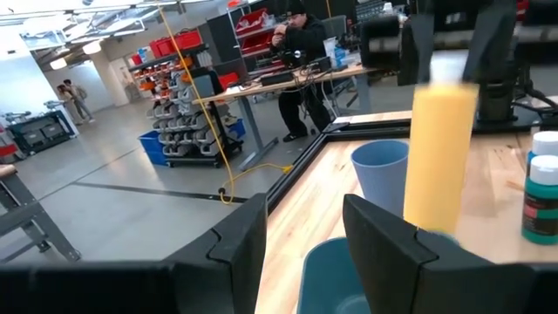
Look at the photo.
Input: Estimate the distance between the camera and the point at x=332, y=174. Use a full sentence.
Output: Relative to the camera, the point at x=332, y=174 sits at a depth of 1.9 feet.
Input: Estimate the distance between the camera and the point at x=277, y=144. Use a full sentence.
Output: Relative to the camera, the point at x=277, y=144 sits at a depth of 10.8 feet.
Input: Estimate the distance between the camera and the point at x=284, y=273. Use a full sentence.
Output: Relative to the camera, the point at x=284, y=273 sits at a depth of 1.3 feet.
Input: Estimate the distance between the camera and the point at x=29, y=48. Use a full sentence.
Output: Relative to the camera, the point at x=29, y=48 sits at a depth of 16.3 feet.
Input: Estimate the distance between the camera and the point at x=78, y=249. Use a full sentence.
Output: Relative to the camera, the point at x=78, y=249 sits at a depth of 7.7 feet.
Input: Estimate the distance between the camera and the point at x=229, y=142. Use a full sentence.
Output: Relative to the camera, the point at x=229, y=142 sits at a depth of 10.9 feet.
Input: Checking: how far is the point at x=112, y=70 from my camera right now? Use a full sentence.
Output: The point at x=112, y=70 has a depth from the camera of 17.5 feet.
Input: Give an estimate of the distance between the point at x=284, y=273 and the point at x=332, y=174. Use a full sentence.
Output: As the crow flies, the point at x=284, y=273 to the point at x=332, y=174 is 0.9 feet.
